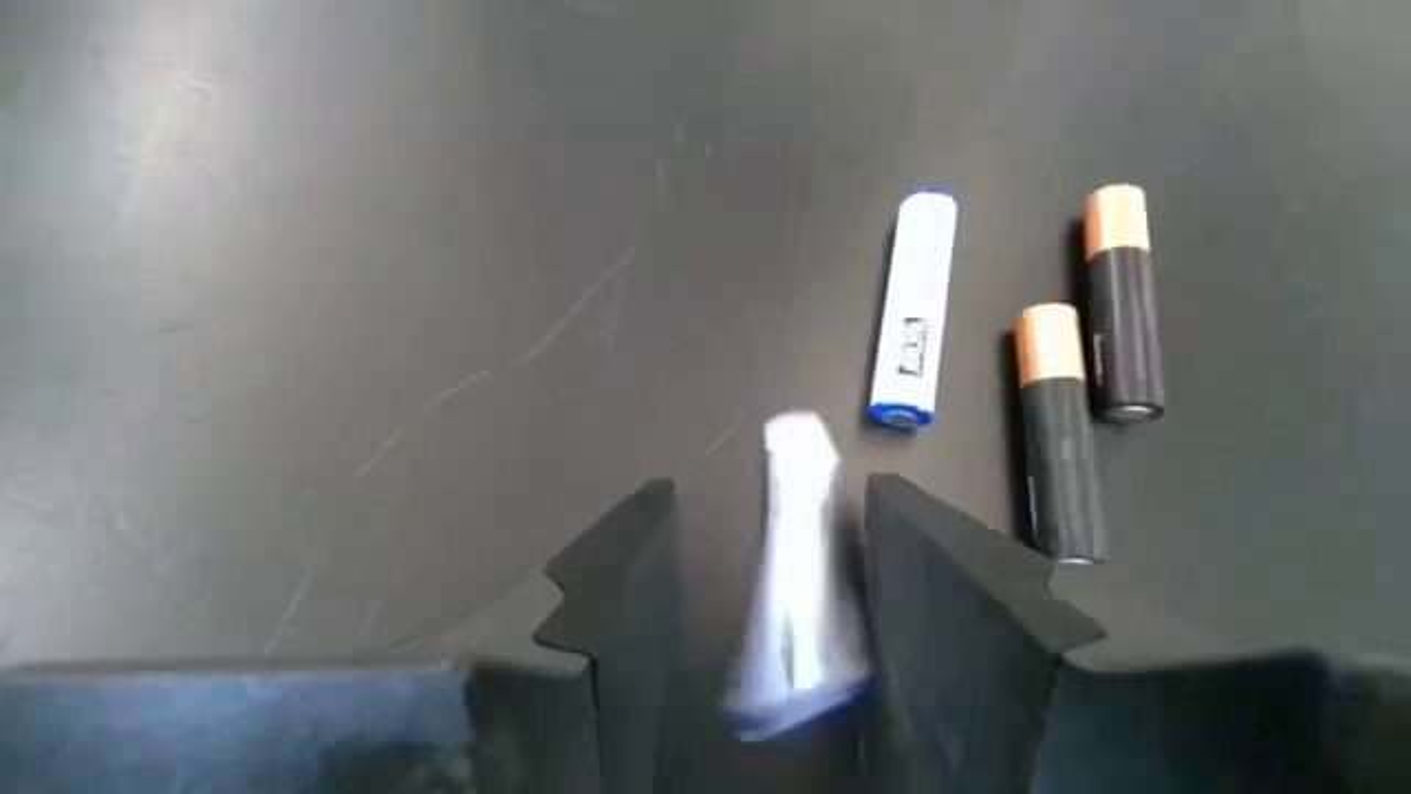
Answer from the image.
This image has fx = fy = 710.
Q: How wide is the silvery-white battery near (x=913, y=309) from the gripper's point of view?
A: 0.010 meters.
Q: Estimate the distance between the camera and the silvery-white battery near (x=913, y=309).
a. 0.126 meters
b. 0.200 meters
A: a. 0.126 meters
